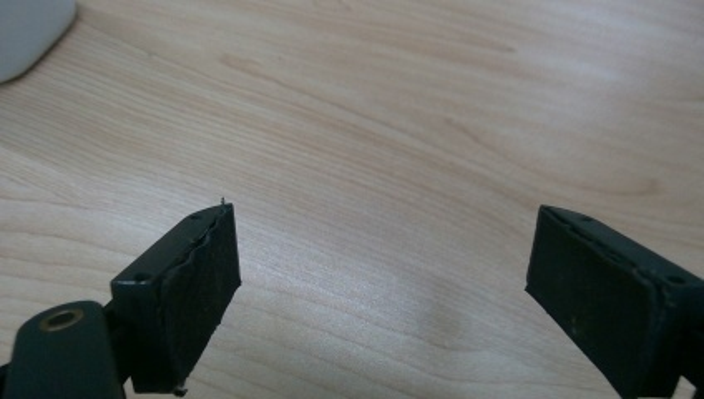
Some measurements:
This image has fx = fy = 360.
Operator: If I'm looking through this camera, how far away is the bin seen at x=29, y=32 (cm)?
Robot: About 16.7 centimetres.
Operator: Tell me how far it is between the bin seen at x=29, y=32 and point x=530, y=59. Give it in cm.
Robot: About 24.6 centimetres.
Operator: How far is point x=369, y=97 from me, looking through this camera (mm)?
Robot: About 176 millimetres.
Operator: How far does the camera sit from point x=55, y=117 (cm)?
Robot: About 16.5 centimetres.
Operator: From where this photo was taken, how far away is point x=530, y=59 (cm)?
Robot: About 19.1 centimetres.
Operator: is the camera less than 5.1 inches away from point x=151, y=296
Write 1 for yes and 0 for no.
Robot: 1
